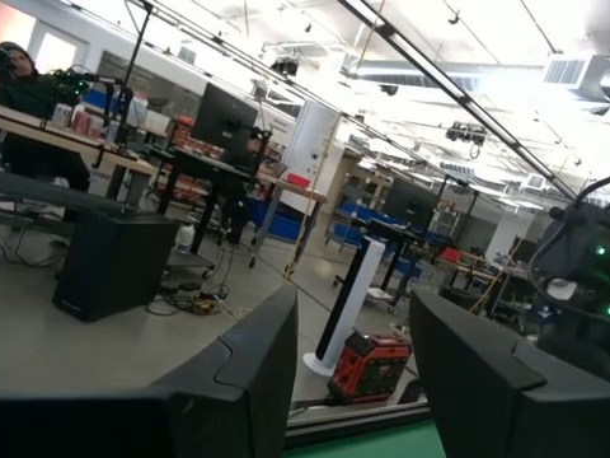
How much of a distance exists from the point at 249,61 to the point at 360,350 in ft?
12.289

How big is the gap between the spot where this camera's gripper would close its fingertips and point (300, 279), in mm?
3643

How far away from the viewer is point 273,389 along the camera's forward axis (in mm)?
73

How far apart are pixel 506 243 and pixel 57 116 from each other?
4347mm

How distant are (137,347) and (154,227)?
0.609 metres

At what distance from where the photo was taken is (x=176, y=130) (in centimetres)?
287.3

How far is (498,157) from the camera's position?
459.6cm

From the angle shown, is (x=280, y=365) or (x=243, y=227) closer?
(x=280, y=365)

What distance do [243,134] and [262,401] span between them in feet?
10.111

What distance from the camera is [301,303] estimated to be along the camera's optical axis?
10.349 feet

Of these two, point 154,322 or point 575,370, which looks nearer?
point 575,370

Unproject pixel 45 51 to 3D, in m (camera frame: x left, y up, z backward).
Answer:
(2.175, 1.485, -3.492)

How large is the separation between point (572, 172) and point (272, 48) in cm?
360.7

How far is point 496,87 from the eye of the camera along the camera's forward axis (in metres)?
3.535

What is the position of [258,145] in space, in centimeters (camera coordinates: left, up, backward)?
(35.4, 63.9, -318.4)

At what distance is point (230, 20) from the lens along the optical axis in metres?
4.485

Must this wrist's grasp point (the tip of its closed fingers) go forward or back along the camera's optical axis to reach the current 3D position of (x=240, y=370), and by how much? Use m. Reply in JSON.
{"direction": "back", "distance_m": 0.045}

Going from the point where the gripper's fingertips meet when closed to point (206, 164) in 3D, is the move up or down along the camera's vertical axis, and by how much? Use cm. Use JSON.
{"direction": "up", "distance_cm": 46.9}

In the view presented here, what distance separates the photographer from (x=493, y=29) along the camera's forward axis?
3258 millimetres

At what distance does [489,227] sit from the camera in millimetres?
4623

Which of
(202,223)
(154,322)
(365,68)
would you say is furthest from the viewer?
(365,68)

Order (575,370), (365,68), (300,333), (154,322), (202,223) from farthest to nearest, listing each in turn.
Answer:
(365,68) → (202,223) → (300,333) → (154,322) → (575,370)

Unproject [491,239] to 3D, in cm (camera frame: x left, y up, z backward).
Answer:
(-212.5, -12.4, -461.5)

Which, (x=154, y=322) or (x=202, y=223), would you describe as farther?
(x=202, y=223)

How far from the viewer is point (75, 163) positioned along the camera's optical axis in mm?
2663

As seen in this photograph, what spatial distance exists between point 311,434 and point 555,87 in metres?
3.495

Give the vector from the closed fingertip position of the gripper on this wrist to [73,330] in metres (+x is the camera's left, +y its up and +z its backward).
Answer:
(1.042, -0.429, -1.732)
